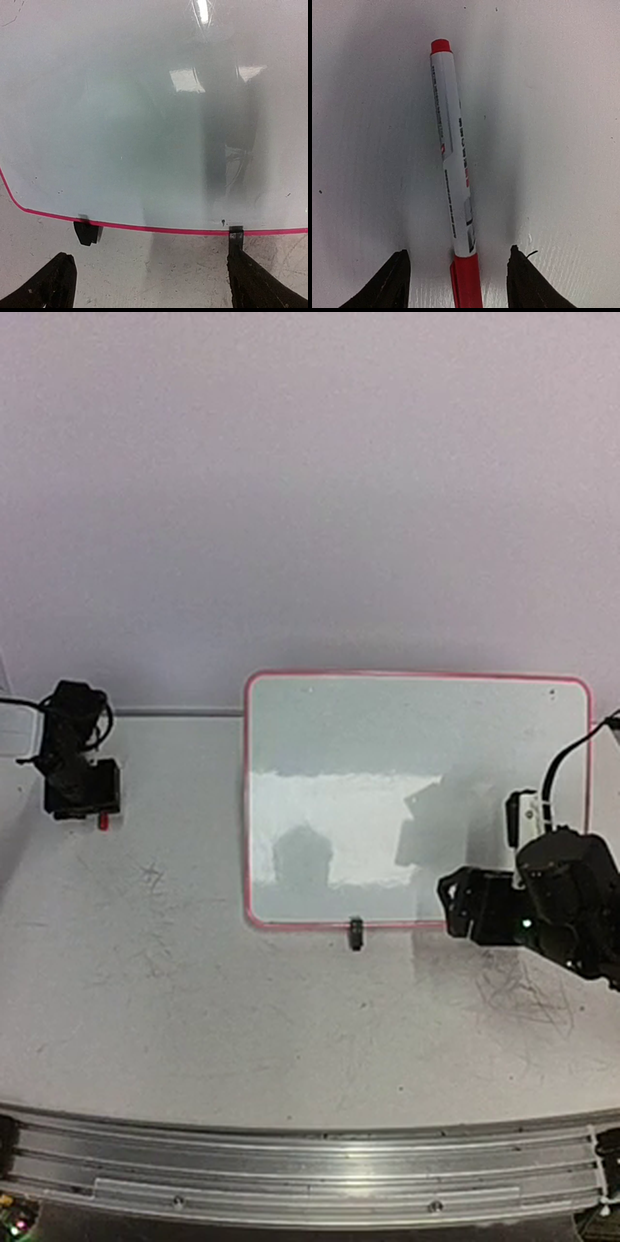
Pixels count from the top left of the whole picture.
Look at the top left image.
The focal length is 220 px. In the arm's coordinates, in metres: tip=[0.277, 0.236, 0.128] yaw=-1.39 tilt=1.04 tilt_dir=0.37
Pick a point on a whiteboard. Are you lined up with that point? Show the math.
Whiteboard: pixel (109, 115)
Where the gripper would land if lowered straight down: (192, 270)
Offset right in the image ≈ -0.037 m
Offset up in the image ≈ 0.108 m
Image right, in the arm's axes = (cos(yaw), sin(yaw)) = (cos(-1.39), sin(-1.39)) = (0.180, -0.984)
Image up, in the arm's axes = (-sin(yaw), cos(yaw)) = (0.984, 0.180)
Move = offset right * image right + offset up * image up = -0.037 * (0.180, -0.984) + 0.108 * (0.984, 0.180) = (0.100, 0.056) m
Goal = tip + move = (0.277, 0.236) + (0.100, 0.056) = (0.377, 0.292) m
Distance to move = sqrt(0.100^2 + 0.056^2) = 0.115 m
Lined up (within 0.02 m)? 0.115 >= 0.02, so no
